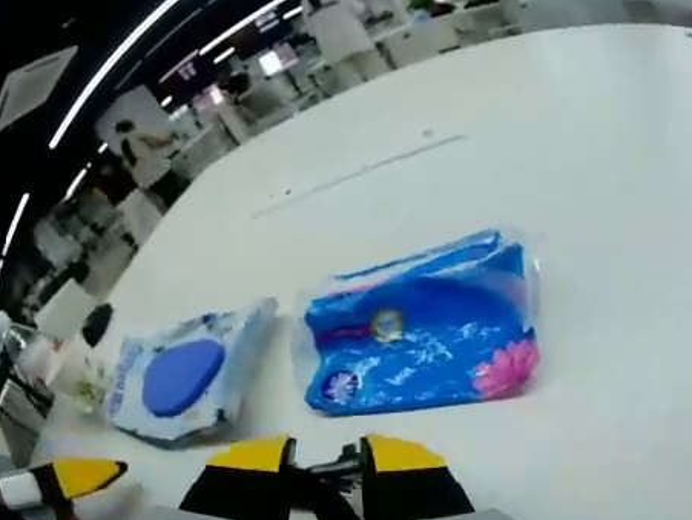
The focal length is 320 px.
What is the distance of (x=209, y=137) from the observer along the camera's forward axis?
2480mm

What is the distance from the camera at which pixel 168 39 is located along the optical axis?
2968 mm

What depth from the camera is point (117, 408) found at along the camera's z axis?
0.803 feet

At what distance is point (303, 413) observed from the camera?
17.8cm

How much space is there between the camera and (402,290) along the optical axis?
183mm

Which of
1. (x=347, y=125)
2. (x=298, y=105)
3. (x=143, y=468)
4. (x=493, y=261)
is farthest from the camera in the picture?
(x=298, y=105)

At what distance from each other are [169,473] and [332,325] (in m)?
0.172

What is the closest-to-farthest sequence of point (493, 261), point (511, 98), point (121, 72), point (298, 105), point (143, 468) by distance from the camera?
point (493, 261)
point (143, 468)
point (511, 98)
point (298, 105)
point (121, 72)

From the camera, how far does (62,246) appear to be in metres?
3.274

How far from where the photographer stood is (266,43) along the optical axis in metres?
2.626

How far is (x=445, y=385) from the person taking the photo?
0.492 feet

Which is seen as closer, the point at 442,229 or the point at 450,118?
the point at 442,229

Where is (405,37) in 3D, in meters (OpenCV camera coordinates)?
(0.573, -1.995, 2.381)

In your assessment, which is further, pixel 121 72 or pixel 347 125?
pixel 121 72

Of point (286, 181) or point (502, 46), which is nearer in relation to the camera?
point (286, 181)

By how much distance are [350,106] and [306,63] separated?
272.7 cm

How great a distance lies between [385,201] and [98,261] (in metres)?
4.735

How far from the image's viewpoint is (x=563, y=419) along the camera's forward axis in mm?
109

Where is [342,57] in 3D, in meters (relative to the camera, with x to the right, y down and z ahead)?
(0.008, -1.627, 2.241)

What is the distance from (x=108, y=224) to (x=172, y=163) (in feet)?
5.860

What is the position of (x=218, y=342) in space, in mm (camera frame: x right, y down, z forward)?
(-105, 68, 248)

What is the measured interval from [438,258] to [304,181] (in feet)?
0.958

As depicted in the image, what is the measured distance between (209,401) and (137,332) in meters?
0.254
